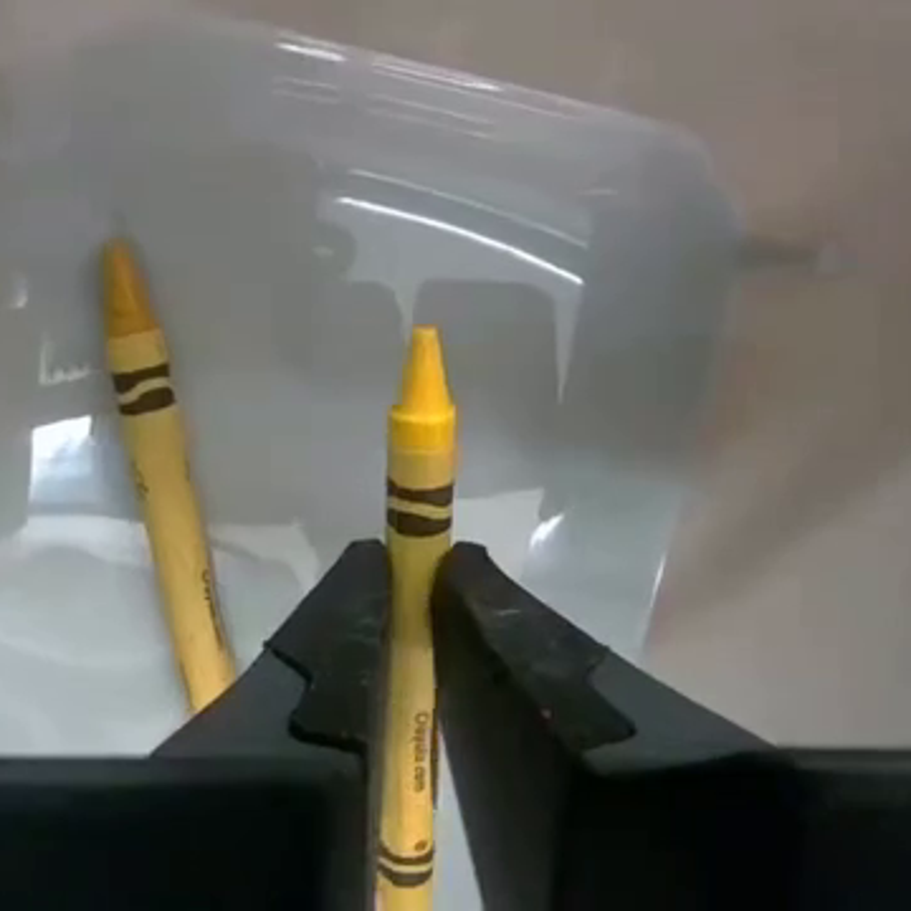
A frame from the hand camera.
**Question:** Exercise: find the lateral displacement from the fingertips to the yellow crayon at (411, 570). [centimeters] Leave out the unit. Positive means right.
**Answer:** -0.3

